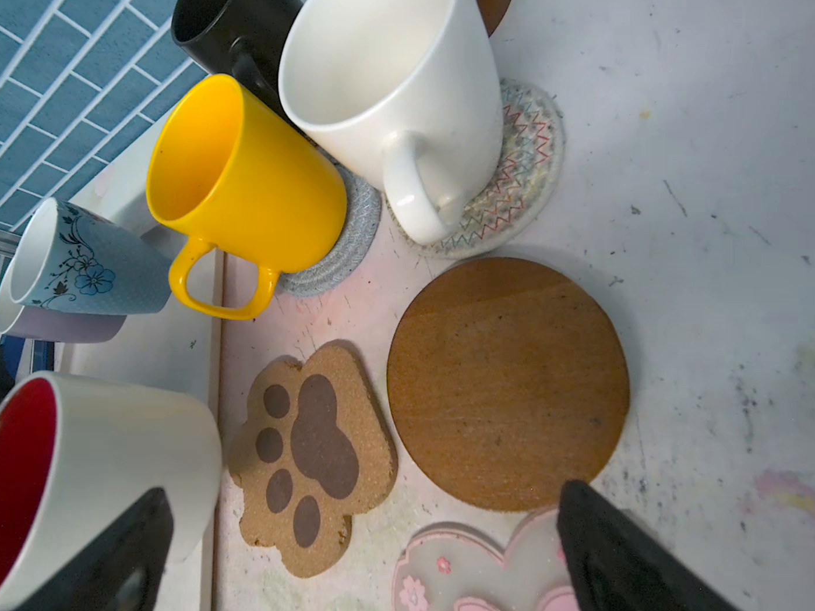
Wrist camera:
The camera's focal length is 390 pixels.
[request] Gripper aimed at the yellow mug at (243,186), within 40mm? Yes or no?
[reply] no
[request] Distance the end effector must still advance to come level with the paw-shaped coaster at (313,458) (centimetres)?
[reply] 10cm
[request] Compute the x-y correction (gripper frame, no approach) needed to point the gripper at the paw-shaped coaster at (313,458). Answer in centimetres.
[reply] left 3cm, down 11cm
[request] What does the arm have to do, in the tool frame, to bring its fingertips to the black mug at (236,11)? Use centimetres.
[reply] left 7cm, up 12cm, forward 22cm
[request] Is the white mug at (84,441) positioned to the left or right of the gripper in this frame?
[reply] left
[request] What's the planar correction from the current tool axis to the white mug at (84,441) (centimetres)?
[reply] left 12cm, down 5cm
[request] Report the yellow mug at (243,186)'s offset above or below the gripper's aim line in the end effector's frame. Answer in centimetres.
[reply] up 4cm
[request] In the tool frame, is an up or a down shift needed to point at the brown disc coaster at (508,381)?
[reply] down
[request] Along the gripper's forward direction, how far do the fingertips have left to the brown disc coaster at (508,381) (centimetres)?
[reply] 8cm
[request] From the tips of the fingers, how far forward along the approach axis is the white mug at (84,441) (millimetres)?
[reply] 60mm
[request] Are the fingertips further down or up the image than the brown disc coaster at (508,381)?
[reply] down
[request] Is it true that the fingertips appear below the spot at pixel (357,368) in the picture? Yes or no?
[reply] yes
